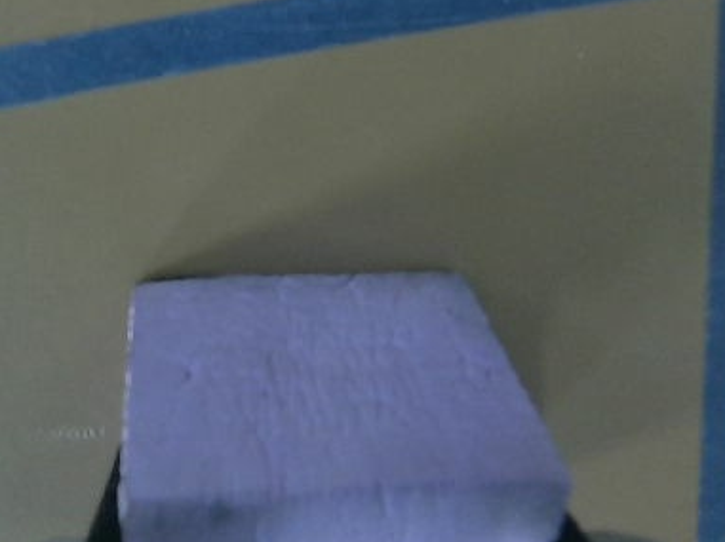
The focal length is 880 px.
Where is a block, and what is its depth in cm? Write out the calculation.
Position in the image: (341, 461)
Endpoints: (122, 448), (554, 448)
Size in pixels = 554 − 122 = 432 px
Actual size ≈ 5.8 cm
Distance from the camera = focal length × actual size / size in pixels = 880 × 5.8 / 432 = 11.8 cm
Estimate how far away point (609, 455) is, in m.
0.182
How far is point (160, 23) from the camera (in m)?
0.145
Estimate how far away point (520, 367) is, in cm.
17.3
